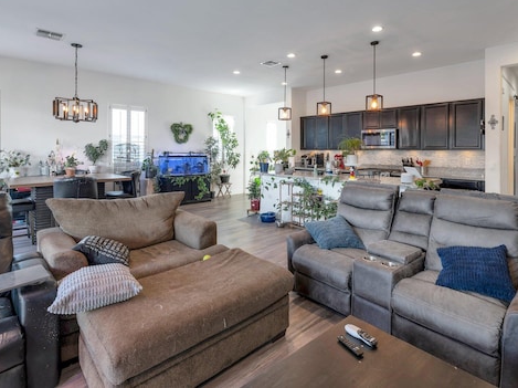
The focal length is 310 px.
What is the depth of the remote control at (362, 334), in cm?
164.4
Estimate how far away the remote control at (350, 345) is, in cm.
156.6
